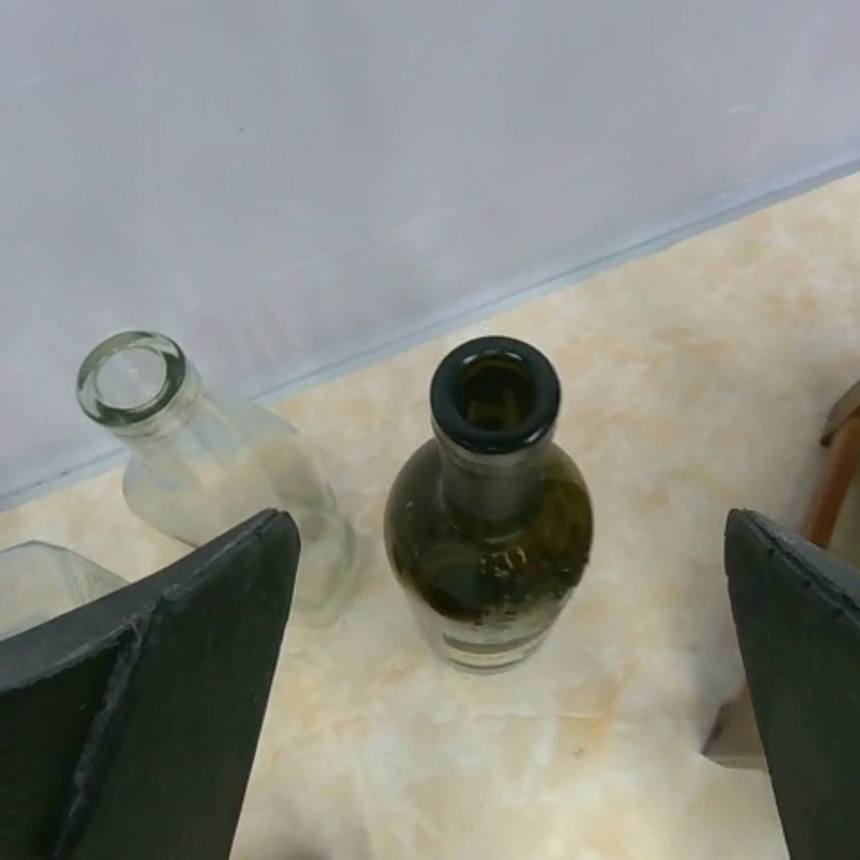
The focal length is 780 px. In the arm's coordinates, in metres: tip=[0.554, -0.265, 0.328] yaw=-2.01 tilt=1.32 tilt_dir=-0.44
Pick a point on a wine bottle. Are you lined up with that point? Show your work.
Wine bottle: at (488, 502)
Where the gripper would land, going straight down: (508, 709)
Error right in the image ≈ -0.005 m
Error up in the image ≈ 0.025 m
Image right, in the arm's axes = (cos(yaw), sin(yaw)) = (cos(-2.01), sin(-2.01)) = (-0.425, -0.905)
Image up, in the arm's axes = (-sin(yaw), cos(yaw)) = (0.905, -0.425)
Move = error right · image right + error up · image up = -0.005 · (-0.425, -0.905) + 0.025 · (0.905, -0.425) = (0.025, -0.006) m
Goal = tip + move = (0.554, -0.265) + (0.025, -0.006) = (0.579, -0.271) m
Distance to move = √(0.025² + (-0.006)²) = 0.026 m
Lined up (within 0.02 m)? 0.026 ≥ 0.02, so no
